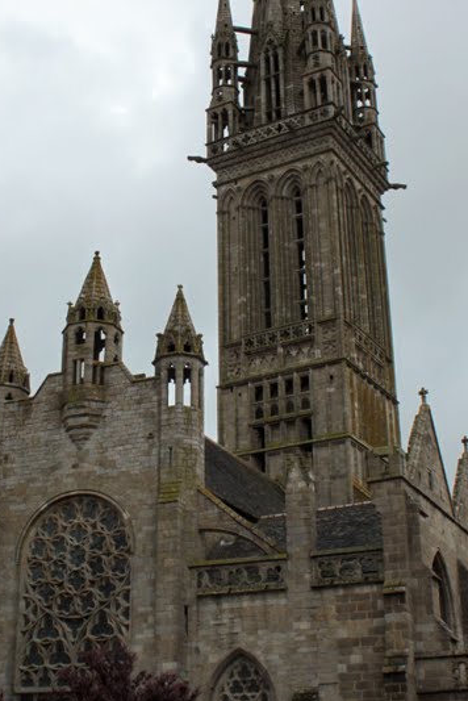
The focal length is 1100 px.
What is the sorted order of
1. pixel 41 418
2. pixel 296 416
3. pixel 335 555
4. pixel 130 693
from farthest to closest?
pixel 296 416, pixel 41 418, pixel 335 555, pixel 130 693

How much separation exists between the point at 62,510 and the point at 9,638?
13.1 feet

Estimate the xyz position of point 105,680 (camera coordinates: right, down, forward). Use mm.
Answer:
(-2747, 7056, 23650)

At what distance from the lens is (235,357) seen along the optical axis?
52710 mm

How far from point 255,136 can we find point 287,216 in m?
5.02

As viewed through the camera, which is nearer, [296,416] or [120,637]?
[120,637]

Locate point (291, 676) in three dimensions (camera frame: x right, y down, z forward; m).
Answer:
(1.41, 8.08, 27.64)

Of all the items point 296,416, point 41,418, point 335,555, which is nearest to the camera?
point 335,555

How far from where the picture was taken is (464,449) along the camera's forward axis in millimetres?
35821

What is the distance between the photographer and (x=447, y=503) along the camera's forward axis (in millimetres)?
31682

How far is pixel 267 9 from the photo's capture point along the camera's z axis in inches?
2399

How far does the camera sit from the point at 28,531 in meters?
33.3

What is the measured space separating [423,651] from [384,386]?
2757 centimetres

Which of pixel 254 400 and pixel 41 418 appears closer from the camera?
pixel 41 418

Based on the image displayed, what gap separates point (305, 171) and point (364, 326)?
8.29 metres

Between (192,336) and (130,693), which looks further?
(192,336)

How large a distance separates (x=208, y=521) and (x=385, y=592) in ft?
20.6

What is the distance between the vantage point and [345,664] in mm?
27118

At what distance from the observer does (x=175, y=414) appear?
32.1m

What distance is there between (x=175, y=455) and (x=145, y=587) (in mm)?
3750

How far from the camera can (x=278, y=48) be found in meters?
58.5

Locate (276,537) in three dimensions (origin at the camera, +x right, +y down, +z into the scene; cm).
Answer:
(123, 542, 3226)

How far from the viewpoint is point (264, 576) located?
95.1ft
